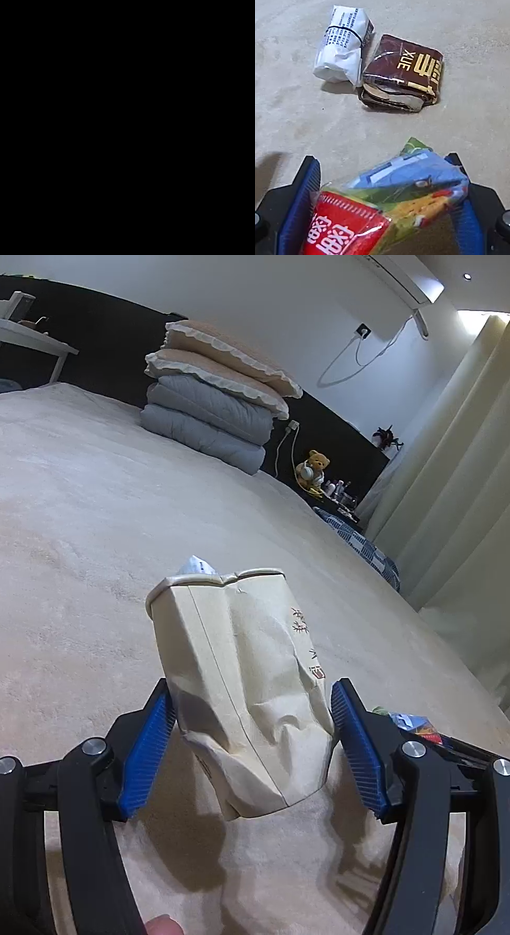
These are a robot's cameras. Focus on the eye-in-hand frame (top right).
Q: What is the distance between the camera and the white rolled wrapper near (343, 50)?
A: 243 millimetres
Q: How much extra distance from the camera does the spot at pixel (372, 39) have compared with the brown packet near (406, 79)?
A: 78 millimetres
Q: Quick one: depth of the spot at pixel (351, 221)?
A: 84 millimetres
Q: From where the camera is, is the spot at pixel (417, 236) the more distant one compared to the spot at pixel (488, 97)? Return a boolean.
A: false
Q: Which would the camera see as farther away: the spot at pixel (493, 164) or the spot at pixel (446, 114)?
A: the spot at pixel (446, 114)
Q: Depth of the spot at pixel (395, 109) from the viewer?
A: 220 millimetres
